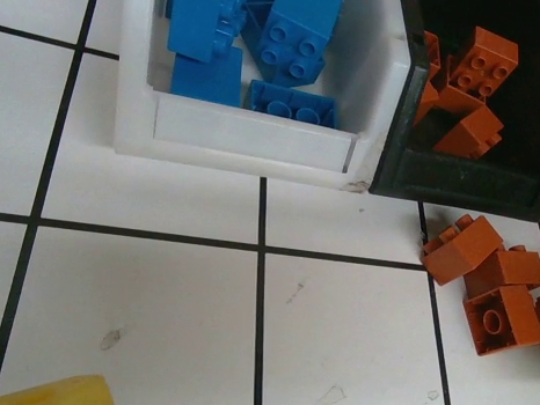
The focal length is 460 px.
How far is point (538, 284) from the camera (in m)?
0.25
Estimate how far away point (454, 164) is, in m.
0.24
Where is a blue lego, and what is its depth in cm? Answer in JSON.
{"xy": [277, 101], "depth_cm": 24.7}
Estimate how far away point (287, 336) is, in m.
0.22
